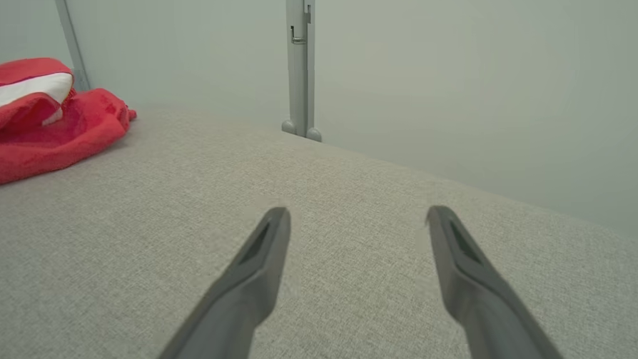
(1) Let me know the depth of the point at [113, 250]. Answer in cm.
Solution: About 24.7cm.
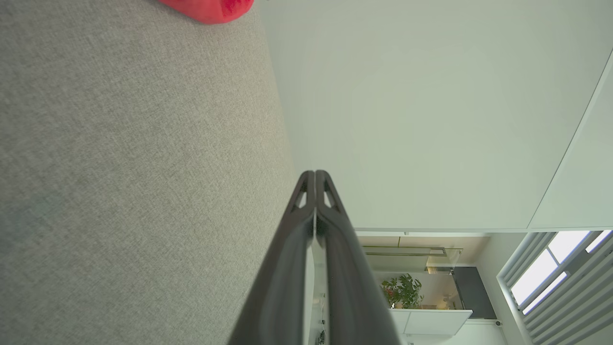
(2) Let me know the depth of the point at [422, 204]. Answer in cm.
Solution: About 89.6cm.
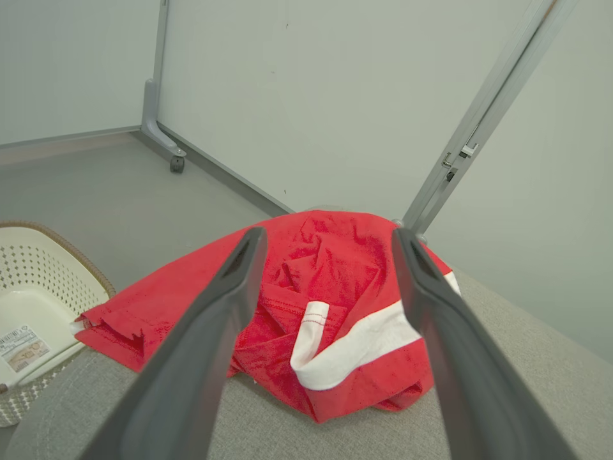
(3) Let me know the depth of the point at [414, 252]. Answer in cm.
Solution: About 8.9cm.
